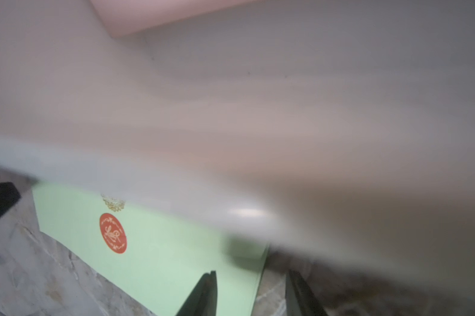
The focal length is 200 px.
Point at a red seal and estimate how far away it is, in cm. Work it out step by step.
Pixel: (110, 226)
Edges: (103, 214), (122, 252)
Apparent size = √((122 - 103)² + (252 - 214)²) = 42 px
True size ≈ 3.0 cm
Depth = focal length · true size / apparent size = 200 · 3.0 / 42 = 14.3 cm
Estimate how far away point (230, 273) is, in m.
0.110
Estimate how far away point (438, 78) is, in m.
0.056
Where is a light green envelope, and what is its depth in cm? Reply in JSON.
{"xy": [175, 249], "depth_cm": 12.5}
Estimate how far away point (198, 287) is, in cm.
8.3
